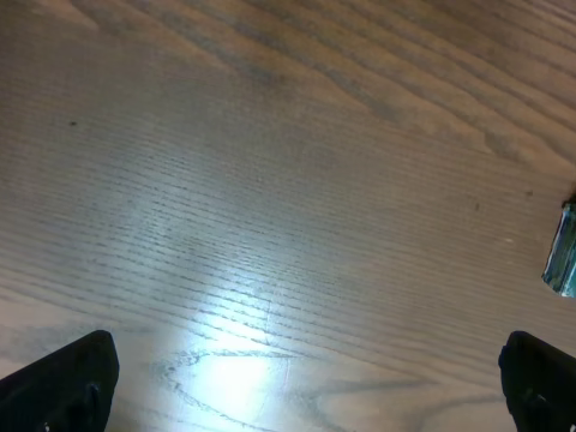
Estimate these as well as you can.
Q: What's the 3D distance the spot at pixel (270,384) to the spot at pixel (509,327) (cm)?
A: 19.1 centimeters
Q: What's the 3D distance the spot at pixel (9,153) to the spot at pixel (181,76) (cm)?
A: 11.4 centimeters
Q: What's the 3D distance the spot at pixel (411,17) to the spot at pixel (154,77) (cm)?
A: 15.5 centimeters
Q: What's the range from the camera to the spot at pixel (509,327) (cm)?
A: 29.5 centimeters
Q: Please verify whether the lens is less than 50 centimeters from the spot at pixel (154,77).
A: Yes
